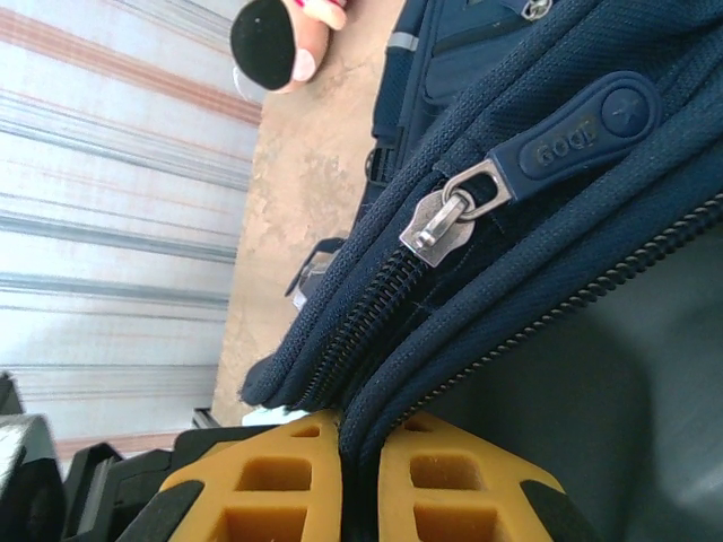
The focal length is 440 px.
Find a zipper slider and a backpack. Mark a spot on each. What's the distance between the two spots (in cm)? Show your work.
Zipper slider: at (601, 124), depth ≈ 6.3 cm
Backpack: at (546, 160), depth ≈ 6.5 cm
Gap in the image plane ≈ 0.9 cm
Depth gap = 6.5 - 6.3 = 0.2 cm
Straight-line distance = √(gap in the image plane² + depth gap²) = √(0.9² + 0.2²) = 0.9 cm
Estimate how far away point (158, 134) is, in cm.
62.1
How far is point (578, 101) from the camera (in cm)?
6.5
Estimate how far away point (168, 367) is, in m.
0.674
